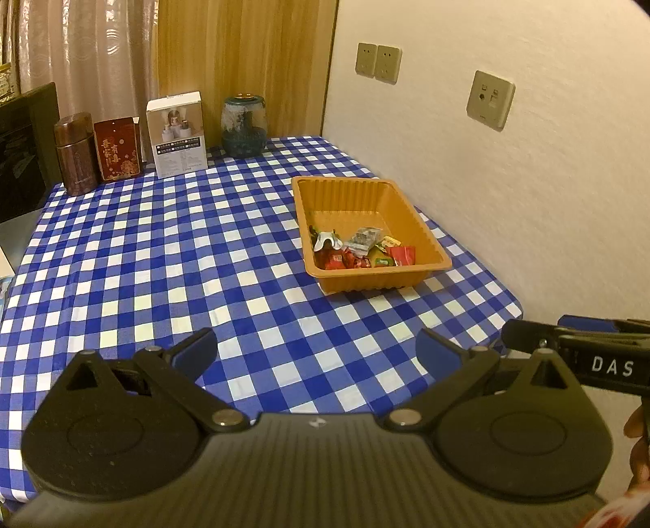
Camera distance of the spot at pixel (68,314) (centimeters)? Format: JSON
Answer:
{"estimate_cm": 33.8}
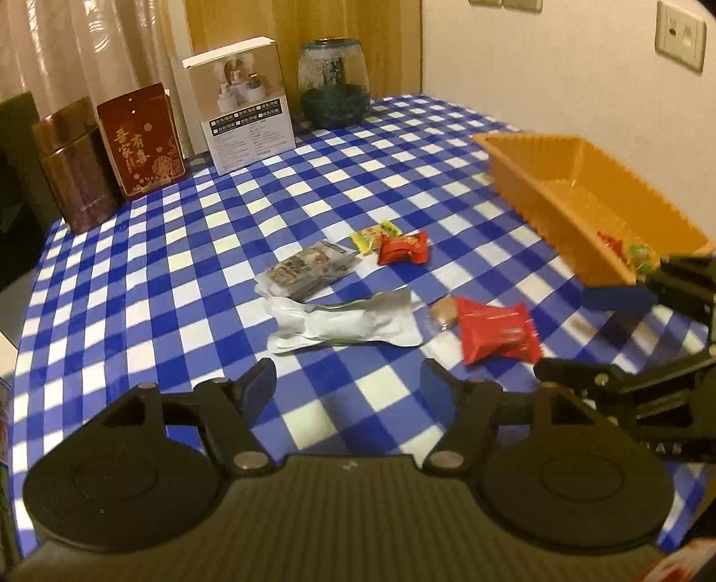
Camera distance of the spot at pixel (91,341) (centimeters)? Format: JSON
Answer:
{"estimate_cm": 25.0}
